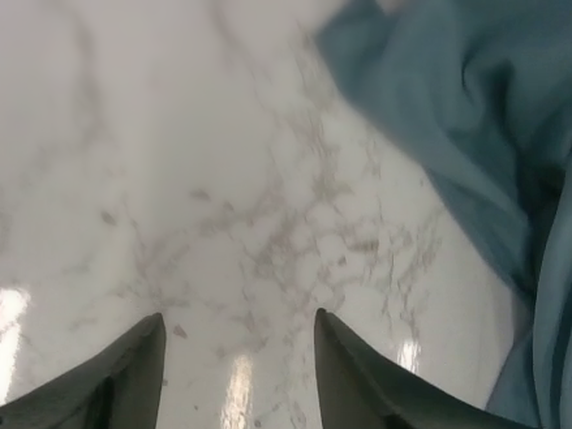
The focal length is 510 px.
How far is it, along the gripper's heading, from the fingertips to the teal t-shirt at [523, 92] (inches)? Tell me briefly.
Approx. 8.7 inches.

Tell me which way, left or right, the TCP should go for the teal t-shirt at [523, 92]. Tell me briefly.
Right for the teal t-shirt at [523, 92].

